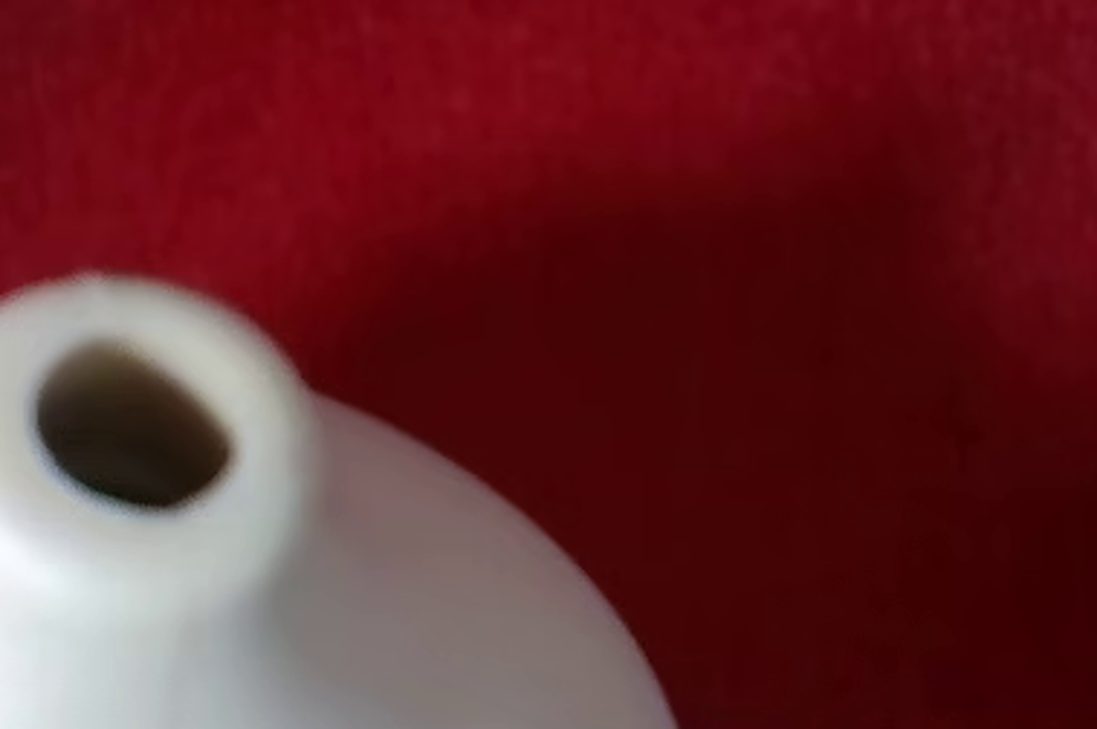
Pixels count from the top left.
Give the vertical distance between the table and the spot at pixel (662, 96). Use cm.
0.0 cm.

